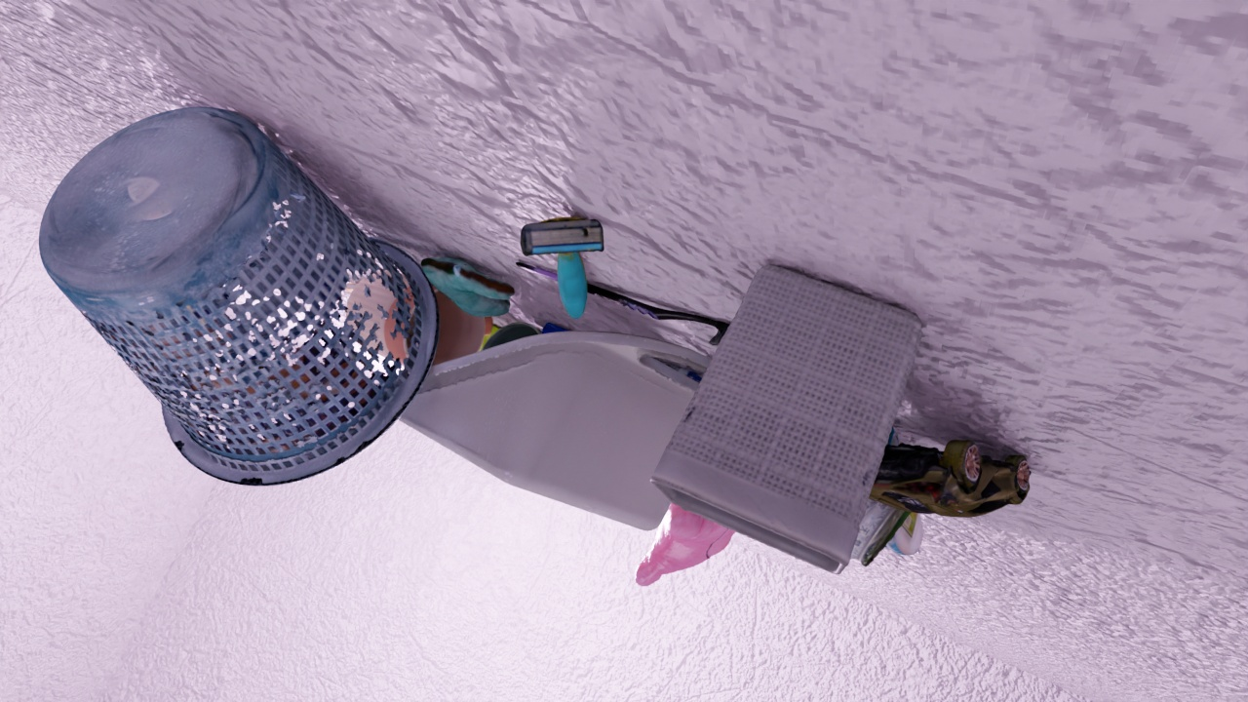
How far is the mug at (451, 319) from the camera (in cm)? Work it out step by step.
Edge pixels: (343, 300), (486, 332)
Physical span across the line of sight ≈ 13.5 cm
Span in pixels = √((486 − 343)² + (332 − 300)²) = 147 px
Focal length ≈ 890 px
Depth = focal length × physical span ÷ span in pixels = 890 × 13.5 ÷ 147 = 81.7 cm
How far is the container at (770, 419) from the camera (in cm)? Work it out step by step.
Edge pixels: (850, 290), (742, 534)
Physical span across the line of sight ≈ 12.5 cm
Span in pixels = √((850 − 742)² + (534 − 290)²) = 267 px
Depth = focal length × physical span ÷ span in pixels = 890 × 12.5 ÷ 267 = 41.7 cm
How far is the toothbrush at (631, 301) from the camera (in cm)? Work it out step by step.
Edge pixels: (515, 264), (725, 334)
Physical span across the line of sight ≈ 13.9 cm
Span in pixels = √((725 − 515)² + (334 − 264)²) = 221 px
Depth = focal length × physical span ÷ span in pixels = 890 × 13.9 ÷ 221 = 56.0 cm
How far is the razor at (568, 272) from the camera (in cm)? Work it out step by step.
Edge pixels: (572, 216), (573, 318)
Physical span across the line of sight ≈ 5.9 cm
Span in pixels = √((573 − 572)² + (318 − 216)²) = 102 px
Depth = focal length × physical span ÷ span in pixels = 890 × 5.9 ÷ 102 = 51.5 cm
